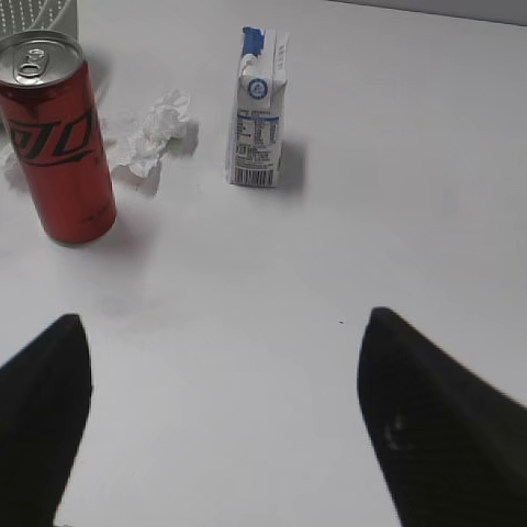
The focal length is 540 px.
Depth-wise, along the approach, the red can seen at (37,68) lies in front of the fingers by 213 mm.
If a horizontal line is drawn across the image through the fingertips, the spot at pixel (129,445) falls below it.
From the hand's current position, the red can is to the left.
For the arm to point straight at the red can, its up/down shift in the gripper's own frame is 38 mm up.
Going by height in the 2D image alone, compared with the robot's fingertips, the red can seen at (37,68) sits higher.
